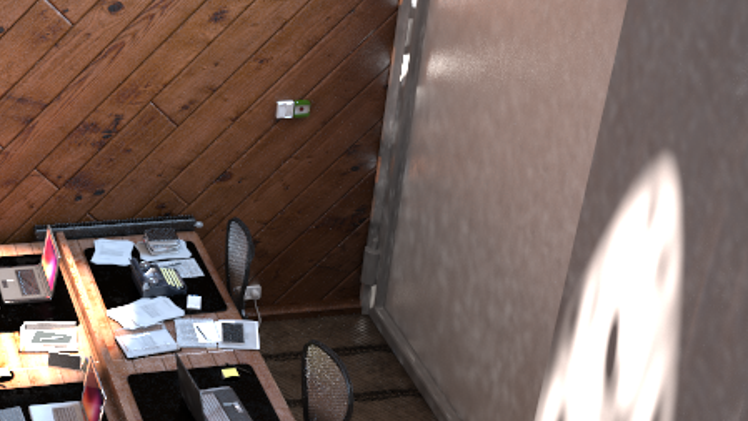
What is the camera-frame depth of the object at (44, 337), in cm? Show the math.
Opposite edges: (19, 337), (77, 336)
Physical span across the view: about 31.5 cm
Span in pixels = sqrt((77 - 19)^2 + (337 - 336)^2) = 58 px
Focal length: about 1480 px
Distance from the camera = focal length * physical span / span in pixels = 1480 * 31.5 / 58 = 803.8 cm
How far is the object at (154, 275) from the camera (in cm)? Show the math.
Opposite edges: (132, 279), (182, 279)
Physical span across the view: about 29.1 cm
Span in pixels = 182 - 132 = 50 px
Distance from the camera = focal length * physical span / span in pixels = 1480 * 29.1 / 50 = 861.4 cm
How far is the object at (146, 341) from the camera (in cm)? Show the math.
Opposite edges: (119, 347), (173, 336)
Physical span across the view: about 29.8 cm
Span in pixels = sqrt((173 - 119)^2 + (347 - 336)^2) = 55 px
Distance from the camera = focal length * physical span / span in pixels = 1480 * 29.8 / 55 = 801.9 cm
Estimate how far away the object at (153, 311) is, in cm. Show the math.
Opposite edges: (115, 321), (174, 301)
Physical span across the view: about 34.6 cm
Span in pixels = sqrt((174 - 115)^2 + (321 - 301)^2) = 62 px
Distance from the camera = focal length * physical span / span in pixels = 1480 * 34.6 / 62 = 825.9 cm
